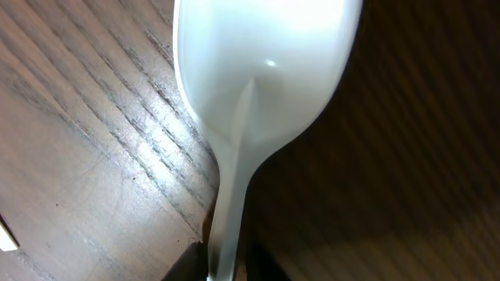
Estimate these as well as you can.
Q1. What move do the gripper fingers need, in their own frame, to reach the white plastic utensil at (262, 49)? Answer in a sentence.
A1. To land the fingertips on the white plastic utensil at (262, 49), translate the gripper 1.0 centimetres right, 6.6 centimetres up and 0.1 centimetres forward.

